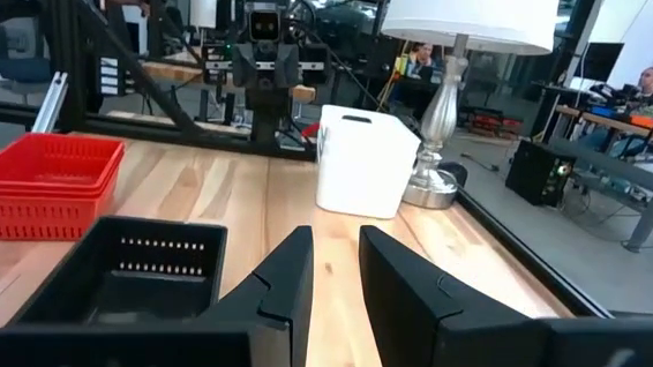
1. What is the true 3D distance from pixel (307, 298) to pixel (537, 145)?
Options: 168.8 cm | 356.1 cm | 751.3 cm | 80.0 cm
356.1 cm
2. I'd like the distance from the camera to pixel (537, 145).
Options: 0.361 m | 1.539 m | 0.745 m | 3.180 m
3.180 m
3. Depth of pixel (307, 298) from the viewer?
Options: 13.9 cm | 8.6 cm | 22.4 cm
8.6 cm
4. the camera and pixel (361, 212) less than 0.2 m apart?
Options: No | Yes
No
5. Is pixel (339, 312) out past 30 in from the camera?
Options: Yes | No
No
